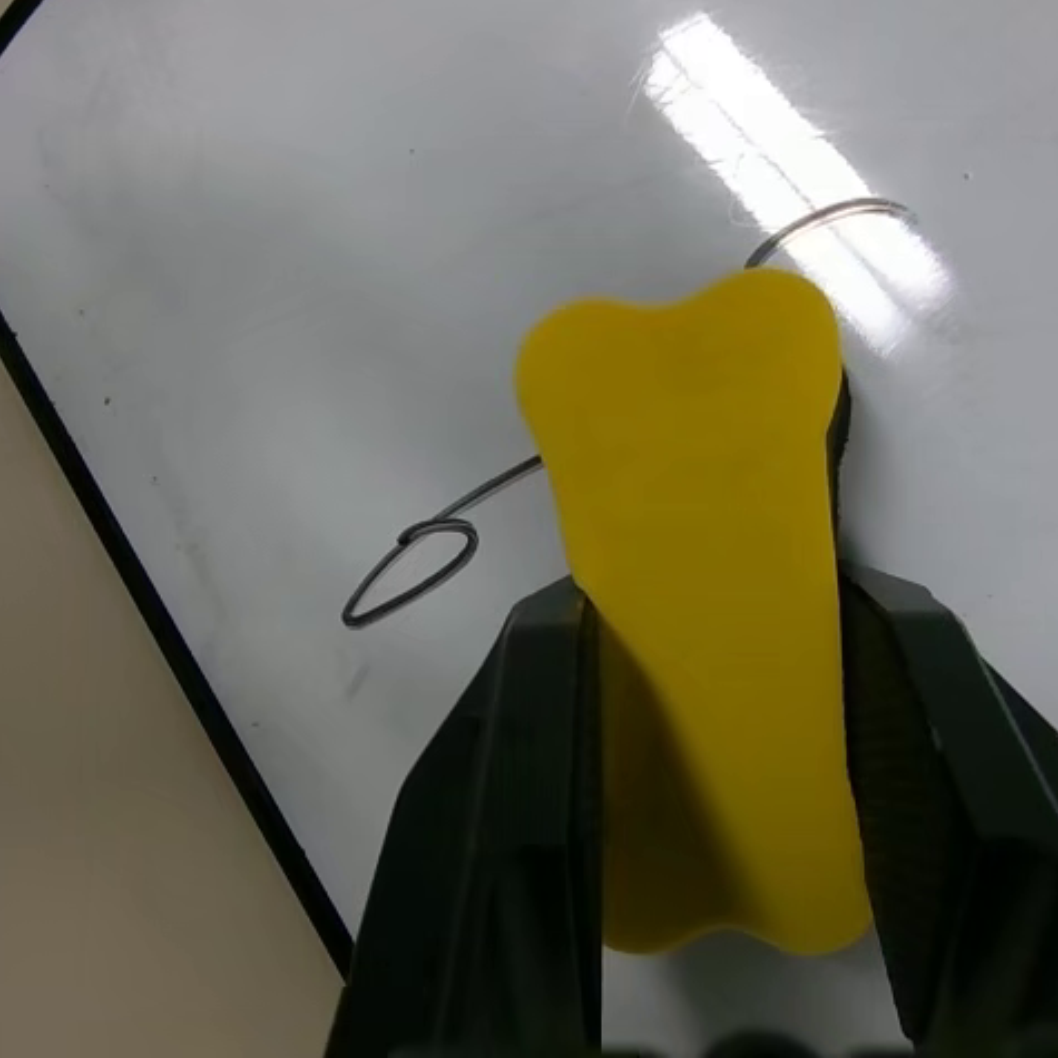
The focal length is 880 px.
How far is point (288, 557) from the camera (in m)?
0.132
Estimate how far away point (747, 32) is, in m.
0.116
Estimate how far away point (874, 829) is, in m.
0.081
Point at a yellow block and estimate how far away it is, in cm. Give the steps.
Position in the image: (678, 417)
Edges: (675, 303), (708, 928)
Apparent span = sqrt((708 - 675)^2 + (928 - 303)^2) = 626 px
Actual span: about 6.3 cm
Distance from the camera = focal length * actual span / apparent span = 880 * 6.3 / 626 = 8.9 cm
